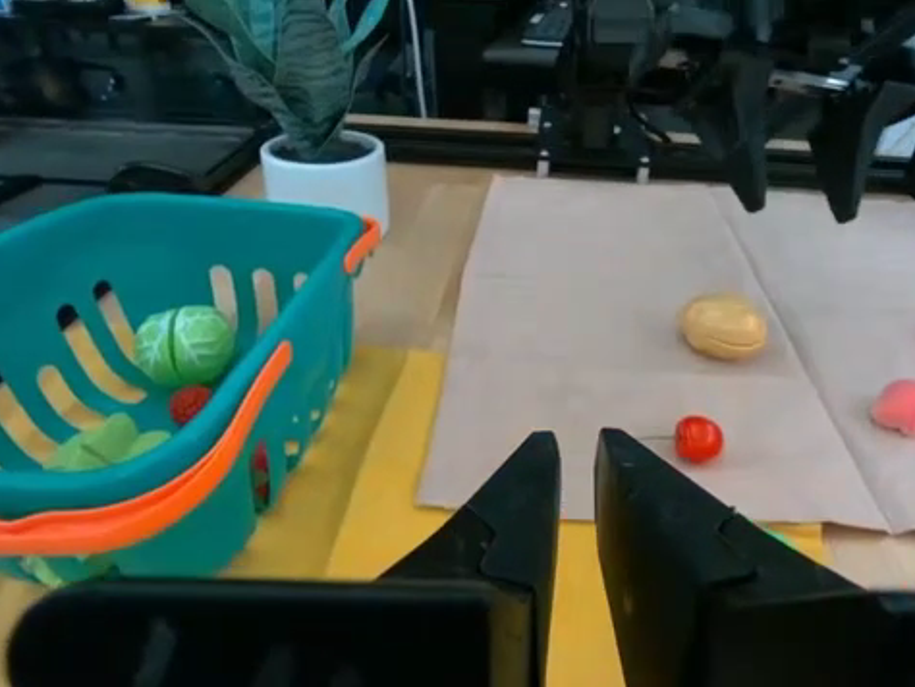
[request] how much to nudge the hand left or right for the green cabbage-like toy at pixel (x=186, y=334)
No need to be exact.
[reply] left: 19 cm
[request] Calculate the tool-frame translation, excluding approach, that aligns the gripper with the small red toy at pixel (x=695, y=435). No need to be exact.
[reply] right: 8 cm, down: 10 cm
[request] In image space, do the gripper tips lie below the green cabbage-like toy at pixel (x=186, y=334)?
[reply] yes
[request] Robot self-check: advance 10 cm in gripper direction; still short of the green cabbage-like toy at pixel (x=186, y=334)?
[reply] yes
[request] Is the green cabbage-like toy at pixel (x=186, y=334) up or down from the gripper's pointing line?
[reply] down
